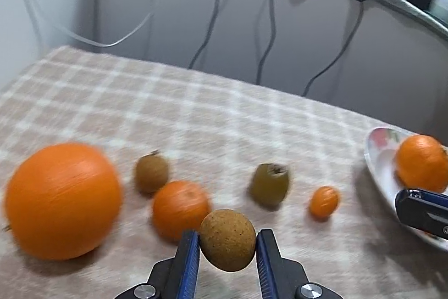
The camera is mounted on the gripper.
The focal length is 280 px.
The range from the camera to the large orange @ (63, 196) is 4.8 in.
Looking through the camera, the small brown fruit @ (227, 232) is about 4.4 in away.
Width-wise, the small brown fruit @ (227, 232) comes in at 0.9 in.
